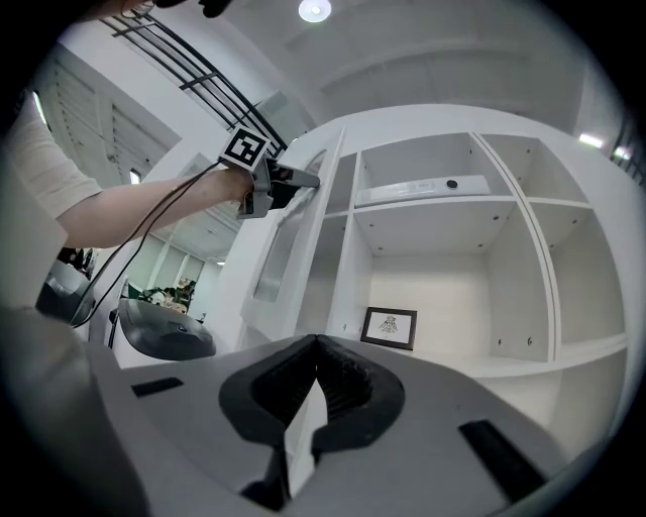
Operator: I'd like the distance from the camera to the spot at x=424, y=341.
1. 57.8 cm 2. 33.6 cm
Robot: 2
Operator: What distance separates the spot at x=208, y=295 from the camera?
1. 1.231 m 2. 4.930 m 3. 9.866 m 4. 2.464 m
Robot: 2
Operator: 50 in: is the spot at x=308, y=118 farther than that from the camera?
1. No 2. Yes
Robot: 2
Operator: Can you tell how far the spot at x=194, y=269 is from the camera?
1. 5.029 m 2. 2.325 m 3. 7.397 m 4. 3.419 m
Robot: 1
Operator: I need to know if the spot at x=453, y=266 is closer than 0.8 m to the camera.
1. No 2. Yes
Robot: 2
